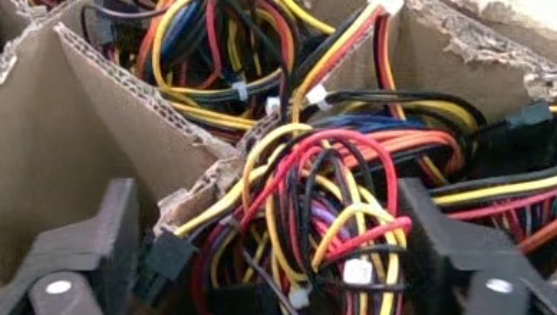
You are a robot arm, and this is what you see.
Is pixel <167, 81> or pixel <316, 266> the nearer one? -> pixel <316, 266>
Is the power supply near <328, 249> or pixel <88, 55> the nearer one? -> the power supply near <328, 249>
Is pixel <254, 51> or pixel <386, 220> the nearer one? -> pixel <386, 220>
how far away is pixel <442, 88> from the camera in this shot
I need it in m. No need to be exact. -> 0.21 metres
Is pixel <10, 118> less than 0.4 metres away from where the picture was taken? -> yes
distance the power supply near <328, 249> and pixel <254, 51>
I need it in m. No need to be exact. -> 0.08 metres
